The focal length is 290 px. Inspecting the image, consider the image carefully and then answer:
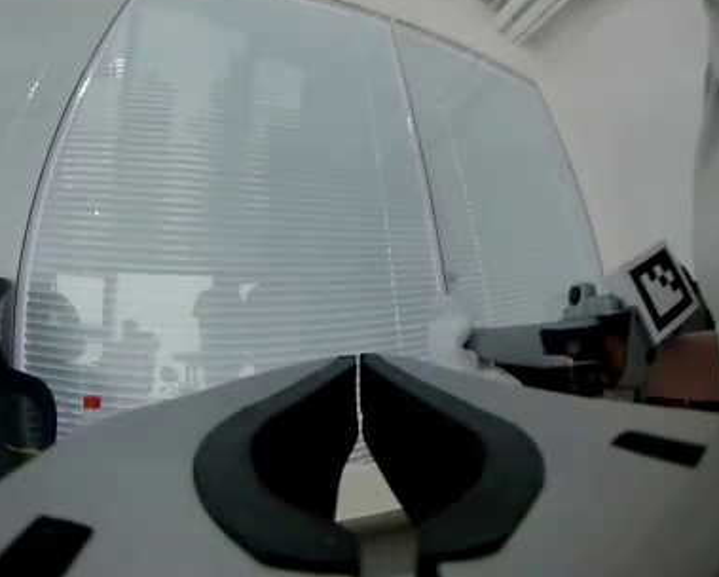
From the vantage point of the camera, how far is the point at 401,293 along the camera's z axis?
801 millimetres

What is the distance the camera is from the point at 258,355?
643 millimetres

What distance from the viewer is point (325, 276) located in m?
0.724

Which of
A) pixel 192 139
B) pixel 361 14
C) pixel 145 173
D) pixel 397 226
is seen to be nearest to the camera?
pixel 145 173

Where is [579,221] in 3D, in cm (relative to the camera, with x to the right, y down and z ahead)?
(116.6, -30.5, 126.5)

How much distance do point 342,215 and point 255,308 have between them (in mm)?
334

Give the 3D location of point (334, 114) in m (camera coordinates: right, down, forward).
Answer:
(-0.080, -0.544, 0.790)

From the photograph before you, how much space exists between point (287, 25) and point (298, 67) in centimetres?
23.5

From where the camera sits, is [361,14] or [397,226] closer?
[397,226]

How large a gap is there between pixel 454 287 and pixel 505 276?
0.252 metres

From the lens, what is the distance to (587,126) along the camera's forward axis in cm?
133.2

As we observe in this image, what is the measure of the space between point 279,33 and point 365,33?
0.388 metres

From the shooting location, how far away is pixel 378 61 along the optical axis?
89.6cm

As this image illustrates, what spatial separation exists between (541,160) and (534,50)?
1.249 m

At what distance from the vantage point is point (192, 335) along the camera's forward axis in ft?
1.936

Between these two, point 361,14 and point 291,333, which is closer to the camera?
point 291,333

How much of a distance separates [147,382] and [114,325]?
0.140 m

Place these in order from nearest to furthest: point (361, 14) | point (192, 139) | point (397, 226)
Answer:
point (192, 139) → point (397, 226) → point (361, 14)

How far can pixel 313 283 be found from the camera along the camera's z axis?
27.95 inches

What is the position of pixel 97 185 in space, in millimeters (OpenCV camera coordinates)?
(-634, -214, 514)

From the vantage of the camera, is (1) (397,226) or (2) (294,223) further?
(1) (397,226)

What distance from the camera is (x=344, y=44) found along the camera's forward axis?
0.846m

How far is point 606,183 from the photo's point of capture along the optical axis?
1308 millimetres
